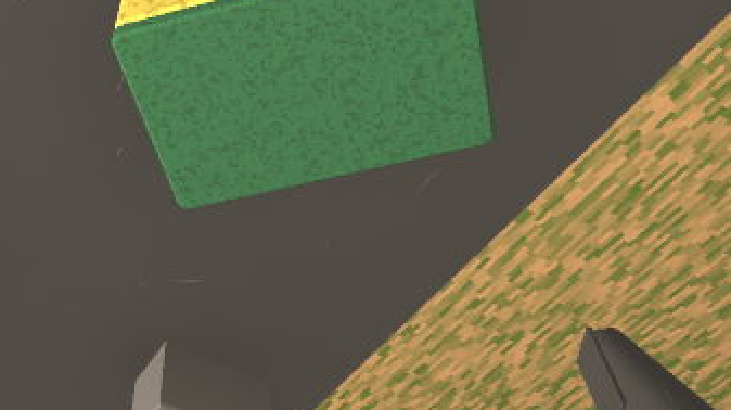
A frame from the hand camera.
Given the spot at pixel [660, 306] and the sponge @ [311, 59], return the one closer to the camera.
The sponge @ [311, 59].
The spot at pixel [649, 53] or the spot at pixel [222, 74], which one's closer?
The spot at pixel [222, 74].
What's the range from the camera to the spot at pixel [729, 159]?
145.4 centimeters.
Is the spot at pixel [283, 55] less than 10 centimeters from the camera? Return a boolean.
False
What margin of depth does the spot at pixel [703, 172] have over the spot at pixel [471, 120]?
122.2 centimeters.
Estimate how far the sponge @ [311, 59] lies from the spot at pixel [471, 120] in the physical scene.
4.5 centimeters.
